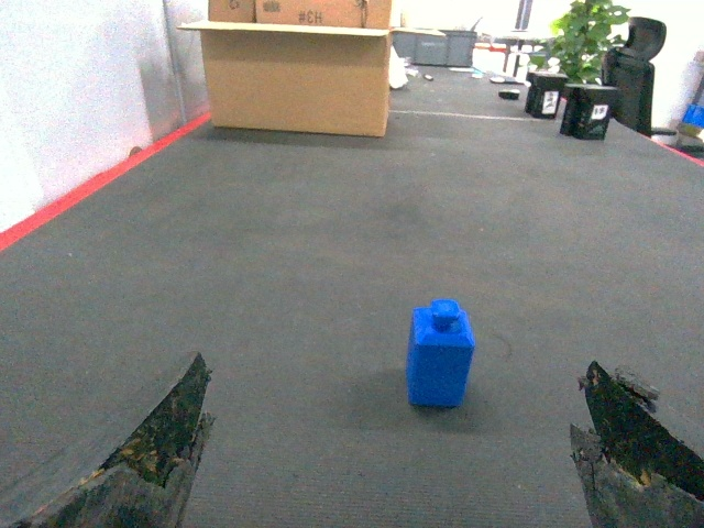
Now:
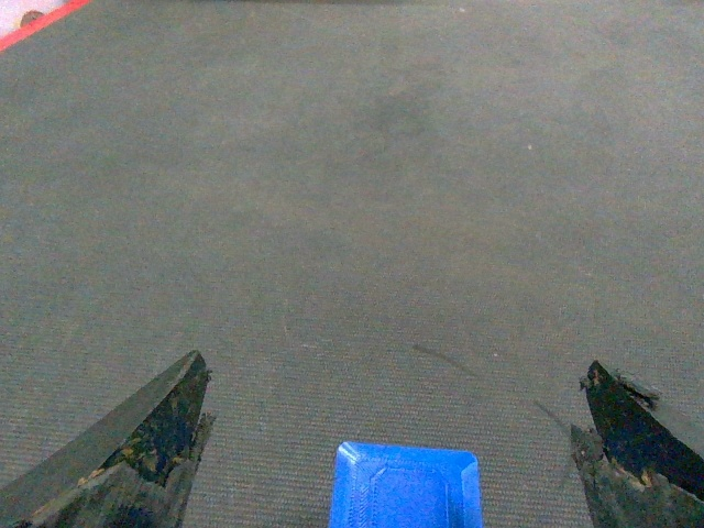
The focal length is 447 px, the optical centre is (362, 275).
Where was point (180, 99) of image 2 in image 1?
[261, 201]
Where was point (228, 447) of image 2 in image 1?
[346, 345]
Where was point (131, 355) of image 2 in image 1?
[283, 315]
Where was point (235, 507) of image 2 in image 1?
[356, 365]
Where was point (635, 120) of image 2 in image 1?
[543, 217]
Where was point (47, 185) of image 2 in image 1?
[199, 243]
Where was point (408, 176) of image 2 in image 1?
[413, 242]
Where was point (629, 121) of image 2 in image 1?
[539, 218]
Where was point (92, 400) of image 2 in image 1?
[271, 331]
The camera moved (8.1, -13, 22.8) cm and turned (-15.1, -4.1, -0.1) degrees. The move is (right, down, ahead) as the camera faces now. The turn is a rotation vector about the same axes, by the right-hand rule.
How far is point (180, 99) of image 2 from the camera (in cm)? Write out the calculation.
Same point in image 1: (261, 201)
Lens distortion: small
Without the rotation = (261, 201) rotated by (15.1, 4.1, 0.1) degrees = (288, 73)
Shift in x = 288 - 180 = 108 px
Pixels from centre = 288 - 362 = -74 px
Depth = (focal length × move right - pixels from centre × move ahead) / shift = (447 × 8.1 - (-74) × 22.8) / 108 = (3620.7 - (-1687.2)) / 108 = 5307.9 / 108 = 49.1 cm
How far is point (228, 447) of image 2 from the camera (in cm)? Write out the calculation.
Same point in image 1: (346, 345)
Lens distortion: small
Without the rotation = (346, 345) rotated by (15.1, 4.1, 0.1) degrees = (378, 226)
Shift in y = 226 - 447 = -221 px
Pixels from centre = 226 - 275 = -49 px
Depth = (focal length × move down - pixels from centre × move ahead) / shift = (447 × (-13) - (-49) × 22.8) / (-221) = (-5811 - (-1117.2)) / (-221) = -4693.8 / (-221) = 21.2 cm
